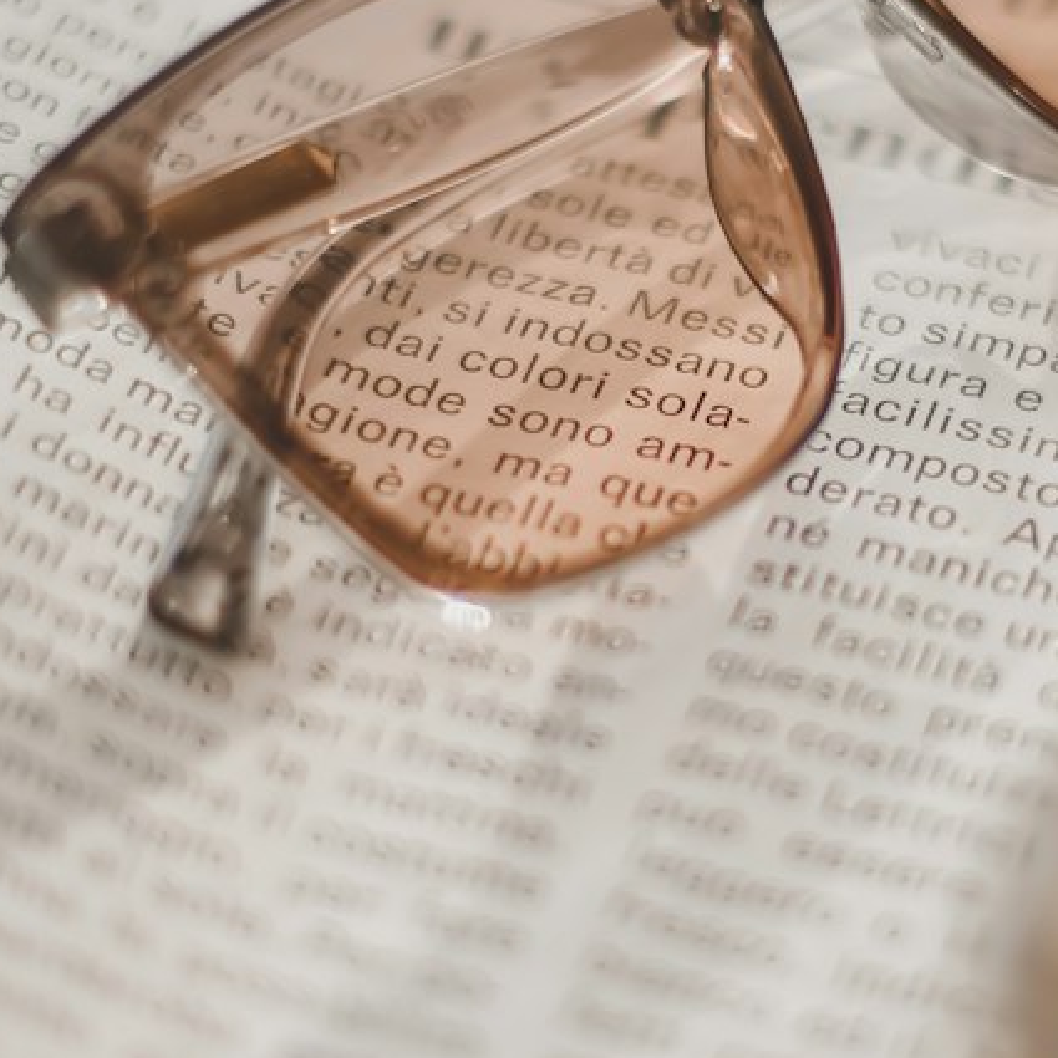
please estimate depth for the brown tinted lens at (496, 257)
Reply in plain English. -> 36.5 centimetres or so.
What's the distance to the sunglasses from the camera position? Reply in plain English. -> 37.7 centimetres.
